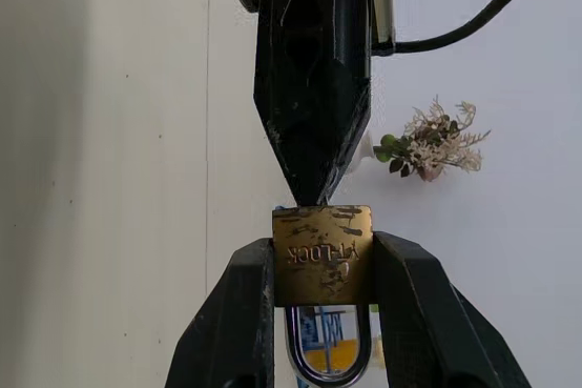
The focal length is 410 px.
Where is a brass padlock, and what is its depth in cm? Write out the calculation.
Pixel: (323, 253)
Opposite edges: (321, 206), (324, 305)
Size in the image = √((324 − 321)² + (305 − 206)²) = 99 px
Physical size ≈ 2.3 cm
Depth = focal length × physical size ÷ size in the image = 410 × 2.3 ÷ 99 = 9.5 cm
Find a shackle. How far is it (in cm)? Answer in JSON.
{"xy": [327, 350], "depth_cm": 52.5}
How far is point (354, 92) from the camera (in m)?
0.097
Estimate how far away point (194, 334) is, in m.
0.069
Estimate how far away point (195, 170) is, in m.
0.342
